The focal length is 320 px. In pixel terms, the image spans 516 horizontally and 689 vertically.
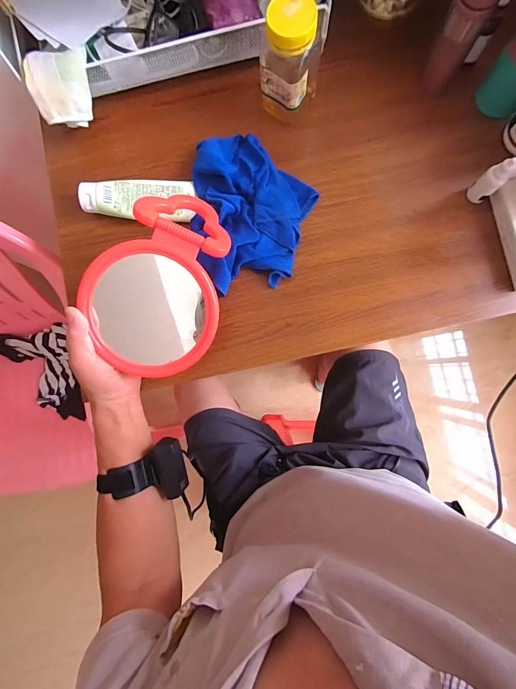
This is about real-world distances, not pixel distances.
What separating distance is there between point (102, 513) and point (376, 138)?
0.602 m

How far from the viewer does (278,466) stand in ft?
2.012

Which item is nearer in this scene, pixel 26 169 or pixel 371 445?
pixel 371 445

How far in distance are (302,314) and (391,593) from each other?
11.66 inches

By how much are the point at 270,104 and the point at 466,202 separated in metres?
0.296

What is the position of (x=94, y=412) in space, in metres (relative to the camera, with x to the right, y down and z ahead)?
(-0.193, 0.080, 0.379)

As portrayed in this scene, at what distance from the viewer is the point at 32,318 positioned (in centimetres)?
74.6

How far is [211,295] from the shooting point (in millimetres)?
366

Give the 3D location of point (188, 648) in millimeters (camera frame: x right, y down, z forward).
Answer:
(-54, 236, 250)

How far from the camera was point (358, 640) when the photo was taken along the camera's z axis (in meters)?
0.177

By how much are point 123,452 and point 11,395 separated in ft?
2.104

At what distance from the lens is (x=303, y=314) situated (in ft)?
1.390

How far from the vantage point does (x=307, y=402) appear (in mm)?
1088

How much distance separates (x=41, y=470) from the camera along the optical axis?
76.7 centimetres

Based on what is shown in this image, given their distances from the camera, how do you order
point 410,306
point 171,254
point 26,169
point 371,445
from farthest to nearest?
point 26,169
point 371,445
point 410,306
point 171,254

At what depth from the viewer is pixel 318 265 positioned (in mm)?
429

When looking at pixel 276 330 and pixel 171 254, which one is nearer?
pixel 171 254

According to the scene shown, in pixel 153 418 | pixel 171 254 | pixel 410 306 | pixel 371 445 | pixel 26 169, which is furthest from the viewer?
pixel 153 418

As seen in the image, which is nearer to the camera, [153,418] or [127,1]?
[127,1]

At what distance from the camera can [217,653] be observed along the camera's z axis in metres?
0.224

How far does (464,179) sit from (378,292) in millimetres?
192

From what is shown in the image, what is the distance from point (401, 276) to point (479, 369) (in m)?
1.175

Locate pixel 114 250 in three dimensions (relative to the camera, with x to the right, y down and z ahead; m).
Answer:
(-0.154, -0.101, 0.345)
